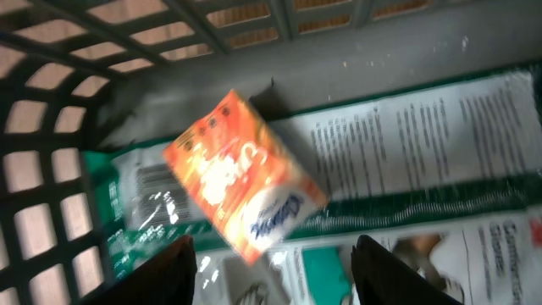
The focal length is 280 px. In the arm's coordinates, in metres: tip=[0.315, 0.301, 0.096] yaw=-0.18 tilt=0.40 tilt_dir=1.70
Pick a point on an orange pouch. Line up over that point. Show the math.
Orange pouch: at (252, 190)
Going straight down, the gripper lands at: (280, 218)
Gap right in the picture ≈ -0.013 m
Gap up in the picture ≈ 0.013 m
Picture right, in the arm's axes = (cos(yaw), sin(yaw)) = (cos(-0.18), sin(-0.18)) = (0.984, -0.179)
Picture up, in the arm's axes = (-sin(yaw), cos(yaw)) = (0.179, 0.984)
Move = gap right × picture right + gap up × picture up = -0.013 × (0.984, -0.179) + 0.013 × (0.179, 0.984) = (-0.010, 0.015) m
Goal = tip + move = (0.315, 0.301) + (-0.010, 0.015) = (0.305, 0.316) m
Distance to move = √((-0.010)² + 0.015²) = 0.018 m
Lined up before moving (within 0.02 m)? 0.018 < 0.02, so yes
